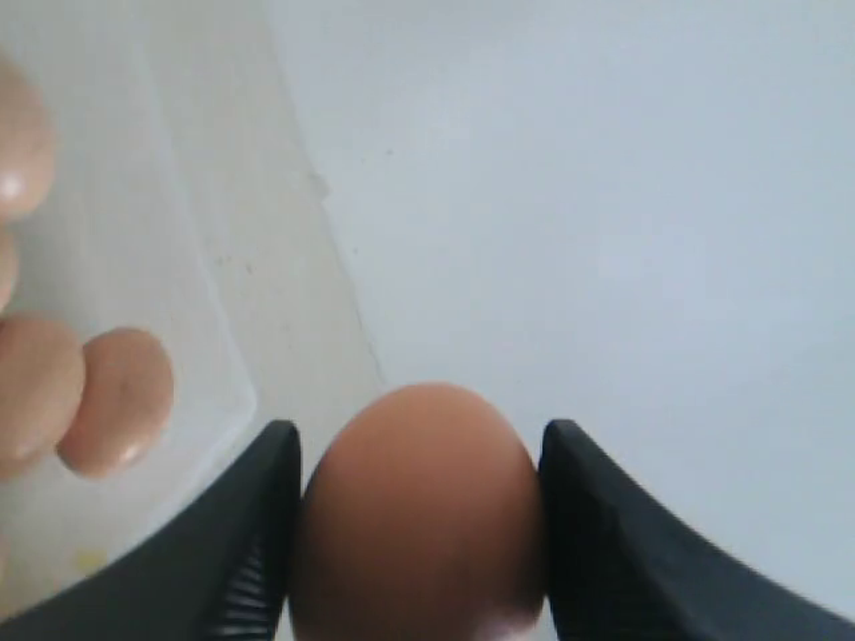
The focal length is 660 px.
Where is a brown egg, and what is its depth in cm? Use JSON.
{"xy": [420, 544], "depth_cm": 9.3}
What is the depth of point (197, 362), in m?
0.335
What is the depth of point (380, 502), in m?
0.096
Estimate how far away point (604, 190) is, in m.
0.441
